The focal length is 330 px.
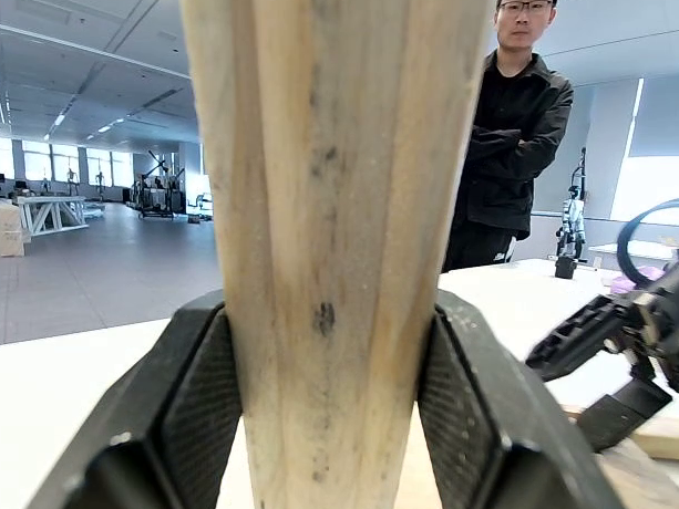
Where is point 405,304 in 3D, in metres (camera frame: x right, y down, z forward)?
(0.013, 0.010, 0.066)

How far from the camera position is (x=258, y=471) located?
0.287 feet

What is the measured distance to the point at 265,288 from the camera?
0.213 feet

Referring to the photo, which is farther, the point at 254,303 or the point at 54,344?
the point at 54,344

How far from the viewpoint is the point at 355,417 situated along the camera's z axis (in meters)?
0.074

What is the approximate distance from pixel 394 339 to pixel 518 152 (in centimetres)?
122.8

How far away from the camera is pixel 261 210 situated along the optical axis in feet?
0.201

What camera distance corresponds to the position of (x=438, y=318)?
0.233 feet

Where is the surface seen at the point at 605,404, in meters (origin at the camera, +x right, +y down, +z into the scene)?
(0.187, 0.106, 0.231)

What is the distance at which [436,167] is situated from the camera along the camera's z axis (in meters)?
0.060

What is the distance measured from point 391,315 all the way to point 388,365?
0.49 inches

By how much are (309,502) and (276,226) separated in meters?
0.074

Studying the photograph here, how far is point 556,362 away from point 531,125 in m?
1.147

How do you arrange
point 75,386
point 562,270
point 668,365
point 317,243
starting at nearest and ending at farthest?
point 317,243 < point 668,365 < point 75,386 < point 562,270

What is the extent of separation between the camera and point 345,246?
0.199 feet

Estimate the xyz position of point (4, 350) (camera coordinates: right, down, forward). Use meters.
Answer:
(-0.323, 0.093, 0.313)

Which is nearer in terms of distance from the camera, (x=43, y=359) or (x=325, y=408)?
(x=325, y=408)

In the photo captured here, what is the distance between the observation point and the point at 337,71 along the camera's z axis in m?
0.054

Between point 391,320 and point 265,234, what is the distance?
0.098ft

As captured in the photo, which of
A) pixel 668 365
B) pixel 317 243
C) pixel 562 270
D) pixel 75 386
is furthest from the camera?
pixel 562 270

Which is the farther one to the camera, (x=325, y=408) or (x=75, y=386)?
(x=75, y=386)

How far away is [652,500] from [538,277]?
897 mm

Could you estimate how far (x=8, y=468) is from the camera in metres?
0.185
